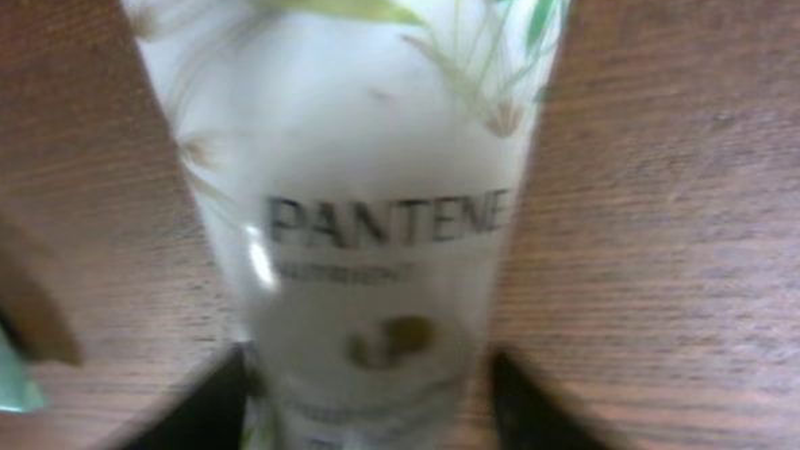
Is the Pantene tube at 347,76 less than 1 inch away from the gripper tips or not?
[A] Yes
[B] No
[B]
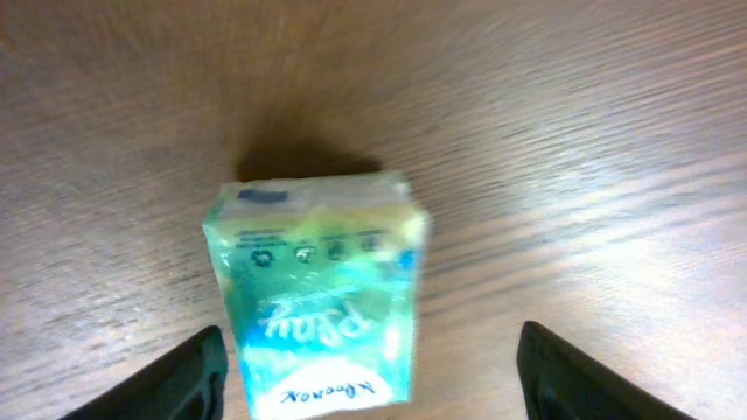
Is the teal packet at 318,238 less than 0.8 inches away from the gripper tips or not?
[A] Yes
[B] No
[B]
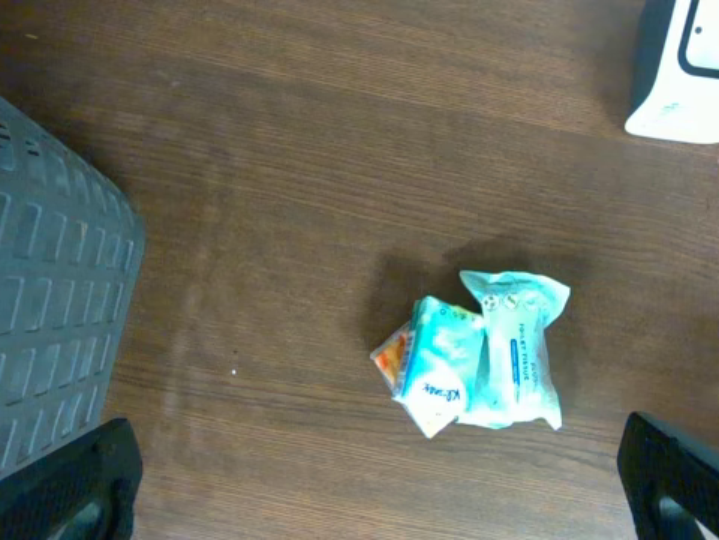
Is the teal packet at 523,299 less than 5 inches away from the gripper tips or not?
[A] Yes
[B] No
[B]
